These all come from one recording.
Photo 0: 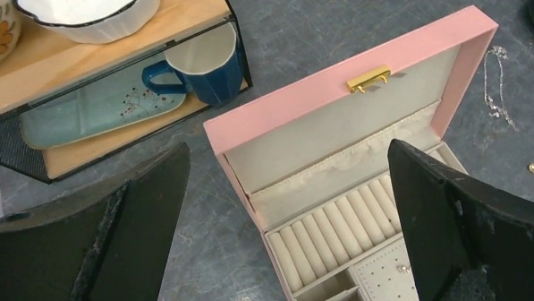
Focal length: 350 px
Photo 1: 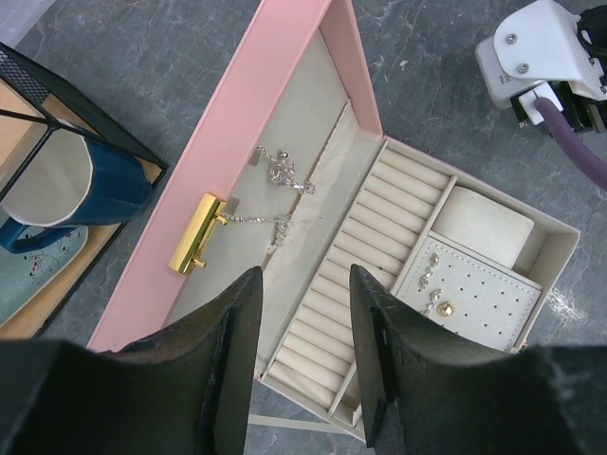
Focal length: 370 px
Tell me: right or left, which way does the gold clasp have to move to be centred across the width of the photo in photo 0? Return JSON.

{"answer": "left"}

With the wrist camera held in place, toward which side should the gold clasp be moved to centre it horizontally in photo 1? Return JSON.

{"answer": "right"}

